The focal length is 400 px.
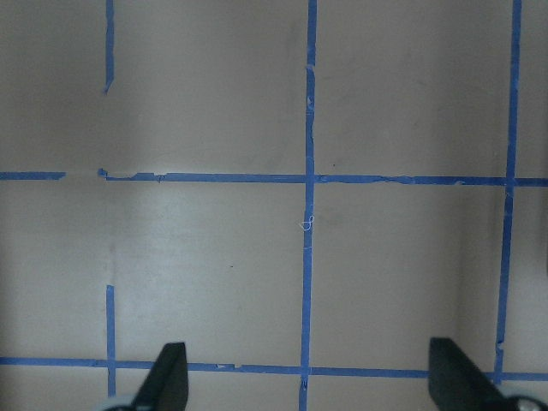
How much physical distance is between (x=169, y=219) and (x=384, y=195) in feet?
0.873

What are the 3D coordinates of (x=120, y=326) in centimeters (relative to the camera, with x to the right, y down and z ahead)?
(-19.7, 15.4, 50.5)

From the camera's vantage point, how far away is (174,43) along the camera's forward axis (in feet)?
1.574

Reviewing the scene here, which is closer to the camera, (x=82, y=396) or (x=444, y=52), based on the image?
(x=444, y=52)

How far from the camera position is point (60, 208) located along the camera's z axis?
49.8cm

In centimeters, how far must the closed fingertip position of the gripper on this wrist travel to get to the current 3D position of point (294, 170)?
34.0

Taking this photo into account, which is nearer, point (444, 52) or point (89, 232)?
point (444, 52)

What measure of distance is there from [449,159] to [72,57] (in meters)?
0.474

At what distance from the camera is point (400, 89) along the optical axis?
0.474m

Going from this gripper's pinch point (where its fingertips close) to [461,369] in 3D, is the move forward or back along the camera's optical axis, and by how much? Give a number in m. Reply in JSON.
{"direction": "back", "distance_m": 0.039}

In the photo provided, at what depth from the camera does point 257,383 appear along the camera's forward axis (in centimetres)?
50.3

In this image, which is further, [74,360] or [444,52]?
[74,360]

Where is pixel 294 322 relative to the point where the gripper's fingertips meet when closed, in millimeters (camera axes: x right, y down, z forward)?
(11, 88, 337)

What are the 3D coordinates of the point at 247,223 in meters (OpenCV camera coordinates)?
(-0.034, 0.022, 0.491)

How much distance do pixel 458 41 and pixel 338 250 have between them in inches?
11.21

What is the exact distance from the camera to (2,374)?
516 mm

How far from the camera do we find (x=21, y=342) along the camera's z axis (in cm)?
51.2

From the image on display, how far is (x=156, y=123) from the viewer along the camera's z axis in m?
0.487

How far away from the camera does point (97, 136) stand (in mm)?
491

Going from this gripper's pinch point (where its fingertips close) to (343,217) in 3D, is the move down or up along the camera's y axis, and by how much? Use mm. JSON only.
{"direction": "up", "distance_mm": 44}

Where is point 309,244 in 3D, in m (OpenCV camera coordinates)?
(0.041, 0.048, 0.490)

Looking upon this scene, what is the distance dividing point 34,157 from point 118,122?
4.57 inches

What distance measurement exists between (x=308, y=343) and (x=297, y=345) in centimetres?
1.4

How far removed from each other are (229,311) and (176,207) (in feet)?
0.477

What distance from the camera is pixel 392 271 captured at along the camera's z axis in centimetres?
48.8
